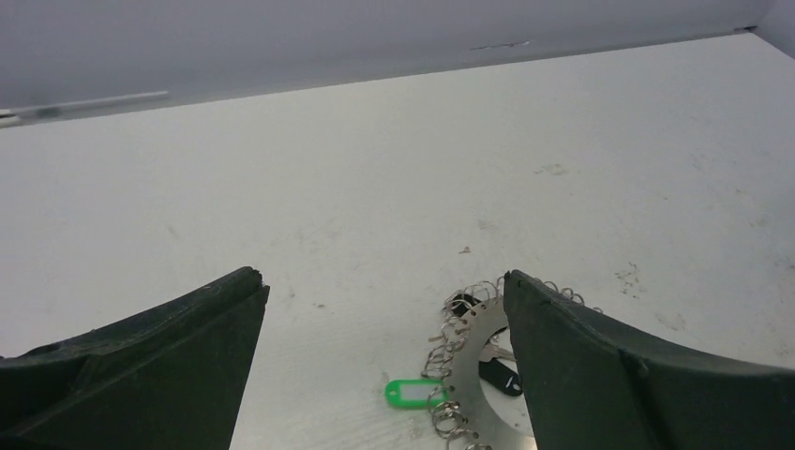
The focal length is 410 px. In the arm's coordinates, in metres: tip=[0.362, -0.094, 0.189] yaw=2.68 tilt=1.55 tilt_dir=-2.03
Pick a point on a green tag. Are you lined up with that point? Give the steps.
Green tag: pixel (407, 393)
Where the gripper would land, going straight down: (371, 409)
Offset right in the image ≈ 0.025 m
Offset up in the image ≈ 0.011 m
Image right, in the arm's axes = (cos(yaw), sin(yaw)) = (cos(2.68), sin(2.68)) = (-0.895, 0.445)
Image up, in the arm's axes = (-sin(yaw), cos(yaw)) = (-0.445, -0.895)
Move = offset right · image right + offset up · image up = 0.025 · (-0.895, 0.445) + 0.011 · (-0.445, -0.895) = (-0.027, 0.001) m
Target = tip + move = (0.362, -0.094) + (-0.027, 0.001) = (0.335, -0.093) m
Distance to move = √((-0.027)² + 0.001²) = 0.027 m
Lined up (within 0.02 m)? 0.027 ≥ 0.02, so no
